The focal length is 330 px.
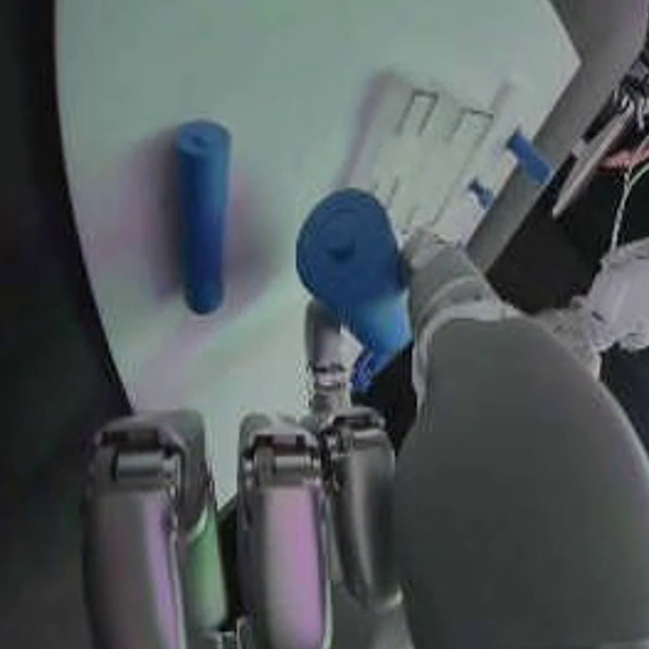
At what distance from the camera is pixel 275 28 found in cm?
8.3

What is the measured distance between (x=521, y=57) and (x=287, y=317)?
20.1cm

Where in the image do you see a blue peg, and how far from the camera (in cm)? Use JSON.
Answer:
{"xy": [201, 213], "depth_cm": 8.7}

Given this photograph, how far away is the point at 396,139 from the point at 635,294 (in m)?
0.387

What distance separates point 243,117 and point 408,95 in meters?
0.065

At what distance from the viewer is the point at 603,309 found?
31.6 centimetres

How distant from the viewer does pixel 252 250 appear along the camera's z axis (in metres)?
0.138

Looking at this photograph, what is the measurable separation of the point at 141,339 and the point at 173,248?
32mm

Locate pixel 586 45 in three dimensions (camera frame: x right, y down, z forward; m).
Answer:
(0.233, -0.234, 0.218)

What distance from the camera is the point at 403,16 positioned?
0.104 metres

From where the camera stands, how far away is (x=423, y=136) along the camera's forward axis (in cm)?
14.1

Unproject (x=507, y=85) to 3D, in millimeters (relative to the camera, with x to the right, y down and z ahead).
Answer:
(113, -135, 183)

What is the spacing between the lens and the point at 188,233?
9.1 centimetres

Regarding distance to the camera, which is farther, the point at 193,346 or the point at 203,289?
the point at 193,346

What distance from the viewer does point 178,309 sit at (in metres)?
0.126

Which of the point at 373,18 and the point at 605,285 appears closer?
the point at 373,18

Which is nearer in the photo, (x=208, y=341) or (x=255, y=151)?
(x=255, y=151)

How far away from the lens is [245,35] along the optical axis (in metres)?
0.079
